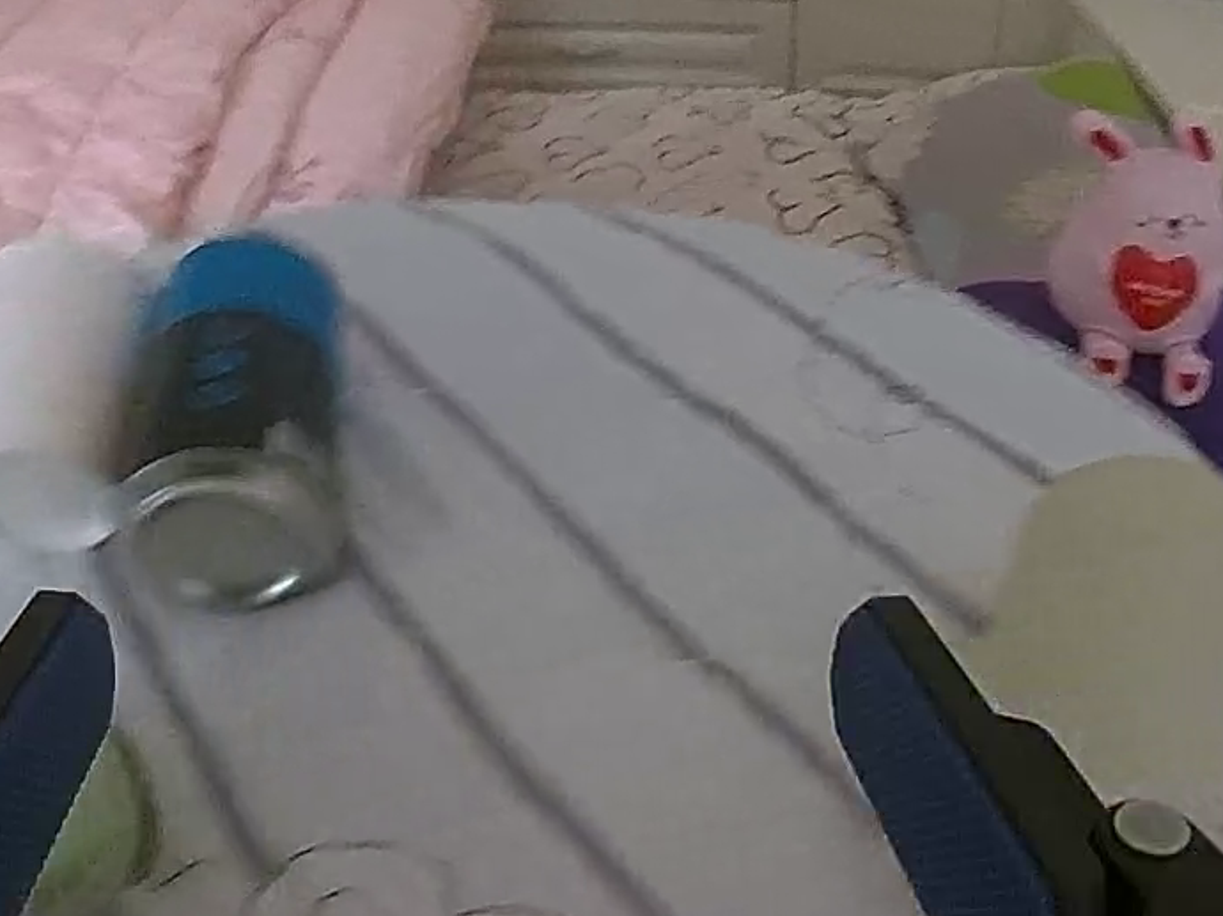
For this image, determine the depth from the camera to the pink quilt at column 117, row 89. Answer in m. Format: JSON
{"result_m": 1.059}
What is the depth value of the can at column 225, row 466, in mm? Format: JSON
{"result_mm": 277}
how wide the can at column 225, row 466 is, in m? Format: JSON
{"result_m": 0.060}
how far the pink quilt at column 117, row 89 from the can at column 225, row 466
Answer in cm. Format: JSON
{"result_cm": 88.0}
